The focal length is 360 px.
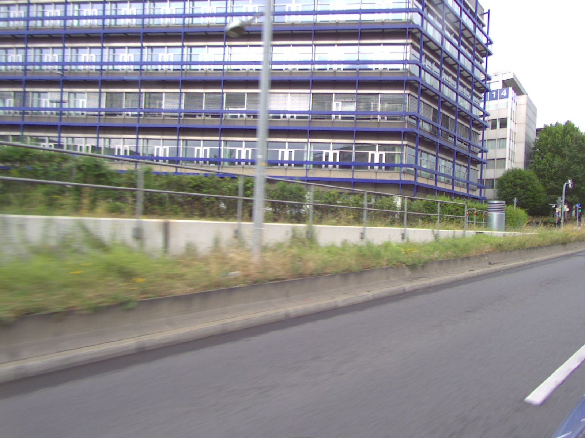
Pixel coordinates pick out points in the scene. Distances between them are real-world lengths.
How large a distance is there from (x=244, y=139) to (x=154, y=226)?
23918 mm

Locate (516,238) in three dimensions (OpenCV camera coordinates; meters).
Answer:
(8.99, 0.75, 14.26)

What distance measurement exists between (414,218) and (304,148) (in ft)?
37.9

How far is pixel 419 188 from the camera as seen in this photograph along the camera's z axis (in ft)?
96.2

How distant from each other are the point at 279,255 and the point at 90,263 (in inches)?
135

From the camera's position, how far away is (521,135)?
6205cm

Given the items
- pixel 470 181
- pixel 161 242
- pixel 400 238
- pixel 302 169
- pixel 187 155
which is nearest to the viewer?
pixel 161 242

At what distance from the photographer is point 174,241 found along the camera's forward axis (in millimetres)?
6967

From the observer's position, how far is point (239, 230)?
25.2 feet

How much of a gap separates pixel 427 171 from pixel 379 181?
602 cm

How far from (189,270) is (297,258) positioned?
215 cm

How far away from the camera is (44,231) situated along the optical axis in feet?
18.7

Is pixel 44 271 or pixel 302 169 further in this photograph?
pixel 302 169

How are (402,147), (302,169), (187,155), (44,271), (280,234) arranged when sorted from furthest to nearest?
(187,155), (302,169), (402,147), (280,234), (44,271)

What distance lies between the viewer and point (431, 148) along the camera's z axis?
3011cm

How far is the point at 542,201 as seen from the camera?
53.0 metres

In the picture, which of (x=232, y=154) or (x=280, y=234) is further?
(x=232, y=154)

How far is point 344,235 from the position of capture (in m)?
9.78

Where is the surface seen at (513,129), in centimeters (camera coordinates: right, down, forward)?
(3740, -1451, 5984)

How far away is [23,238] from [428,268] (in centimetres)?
806

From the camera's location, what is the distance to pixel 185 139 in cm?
3119

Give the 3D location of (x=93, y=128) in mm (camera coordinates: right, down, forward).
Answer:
(-17283, -7580, 32031)

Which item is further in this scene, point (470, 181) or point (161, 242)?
point (470, 181)
